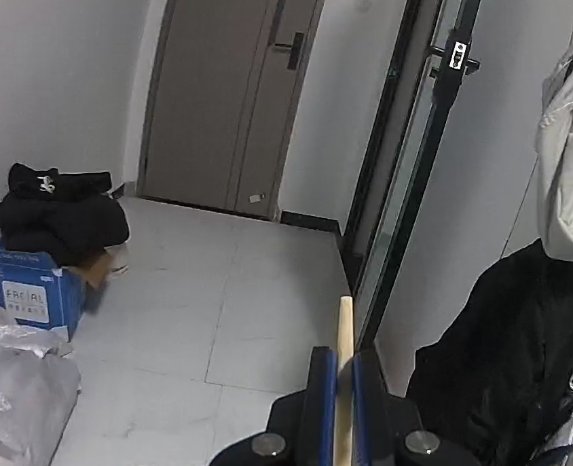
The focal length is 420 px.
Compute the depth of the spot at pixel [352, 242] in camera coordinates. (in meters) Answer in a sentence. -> Relative to the camera, the spot at pixel [352, 242] sits at a depth of 2.14 m.
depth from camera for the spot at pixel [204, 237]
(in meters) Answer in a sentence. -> The camera sees the spot at pixel [204, 237] at a depth of 2.05 m.
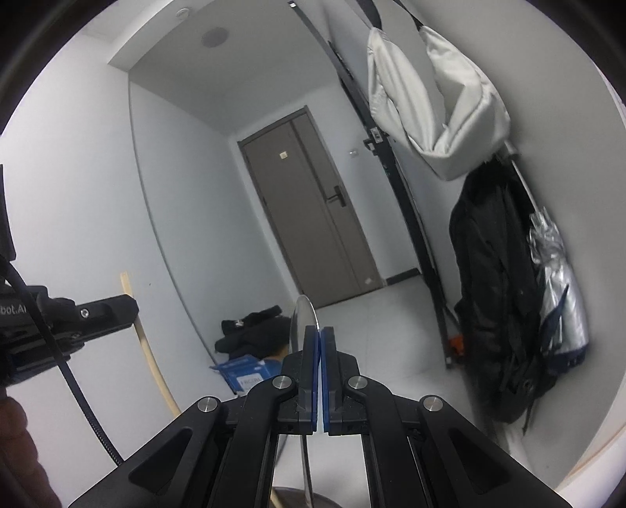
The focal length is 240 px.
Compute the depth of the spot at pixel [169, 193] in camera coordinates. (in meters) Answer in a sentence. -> Relative to the camera, the spot at pixel [169, 193] sits at a depth of 1.22 m.
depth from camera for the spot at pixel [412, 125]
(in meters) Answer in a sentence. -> The camera sees the spot at pixel [412, 125] at a depth of 0.27 m.
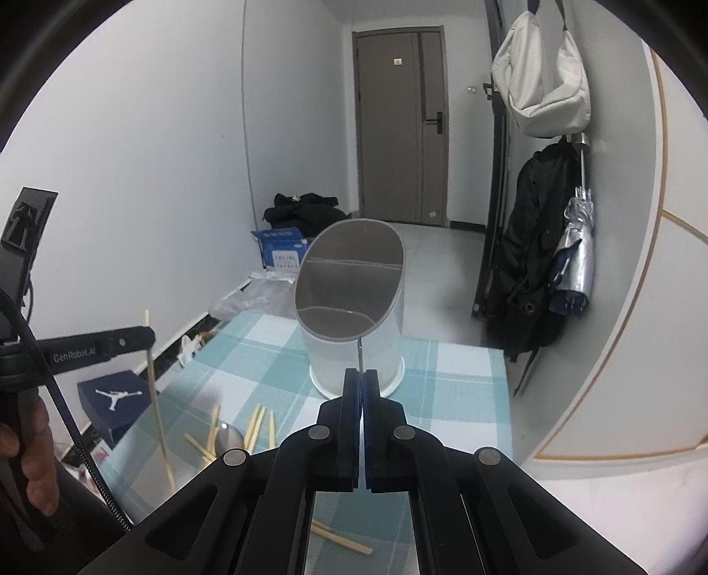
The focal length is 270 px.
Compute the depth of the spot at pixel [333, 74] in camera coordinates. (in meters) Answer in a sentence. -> Relative to the camera, the spot at pixel [333, 74] sits at a depth of 1.66 m.
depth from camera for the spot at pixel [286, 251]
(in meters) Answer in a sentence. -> The camera sees the spot at pixel [286, 251] at a depth of 1.36 m.
